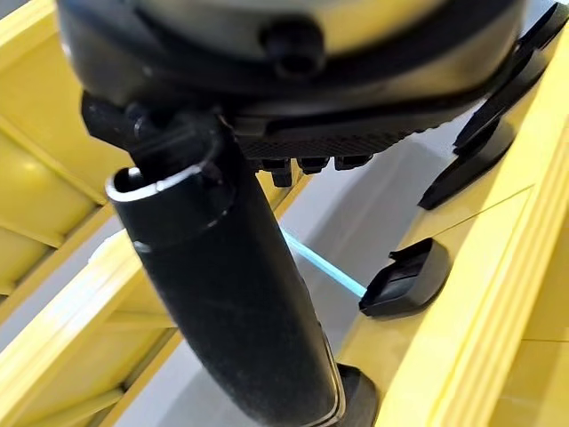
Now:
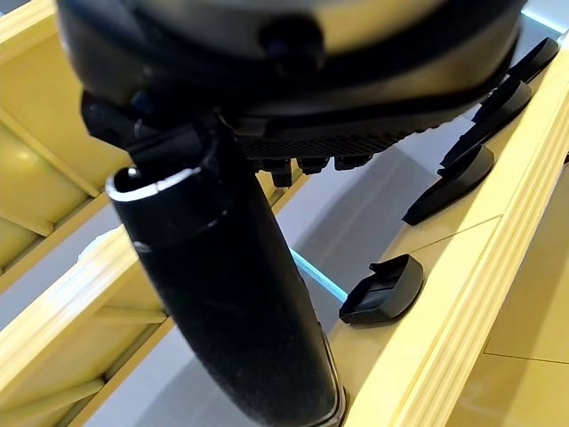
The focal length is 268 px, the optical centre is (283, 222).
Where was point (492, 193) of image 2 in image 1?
[516, 166]
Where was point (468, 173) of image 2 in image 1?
[487, 148]
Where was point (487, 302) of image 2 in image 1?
[525, 280]
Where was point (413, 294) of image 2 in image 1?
[441, 280]
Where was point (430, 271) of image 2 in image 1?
[456, 254]
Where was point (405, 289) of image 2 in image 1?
[431, 275]
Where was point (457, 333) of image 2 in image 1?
[495, 316]
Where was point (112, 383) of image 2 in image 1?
[131, 392]
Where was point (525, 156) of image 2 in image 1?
[550, 123]
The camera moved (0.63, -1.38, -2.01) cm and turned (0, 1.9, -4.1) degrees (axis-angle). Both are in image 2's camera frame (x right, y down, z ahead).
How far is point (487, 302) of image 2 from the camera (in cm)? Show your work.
Match in image 1: (525, 280)
Lens distortion: small
Without the rotation = (525, 280) rotated by (0, -1.9, 4.1) degrees = (505, 295)
Disparity in x = 505 − 487 = 18 px
Pixels from centre = 505 − 283 = 222 px
Depth = (focal length × move right − pixels from centre × move ahead) ÷ disparity = (268 × 0.63 − 222 × (-2.01)) ÷ 18 = (168.84 − (-446.22)) ÷ 18 = 615.06 ÷ 18 = 34.2 cm
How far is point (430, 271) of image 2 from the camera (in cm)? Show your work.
Match in image 1: (456, 254)
Lens distortion: small
Without the rotation = (456, 254) rotated by (0, -1.9, 4.1) degrees = (441, 265)
Disparity in x = 441 − 430 = 11 px
Pixels from centre = 441 − 283 = 158 px
Depth = (focal length × move right − pixels from centre × move ahead) ÷ disparity = (268 × 0.63 − 158 × (-2.01)) ÷ 11 = (168.84 − (-317.58)) ÷ 11 = 486.42 ÷ 11 = 44.2 cm
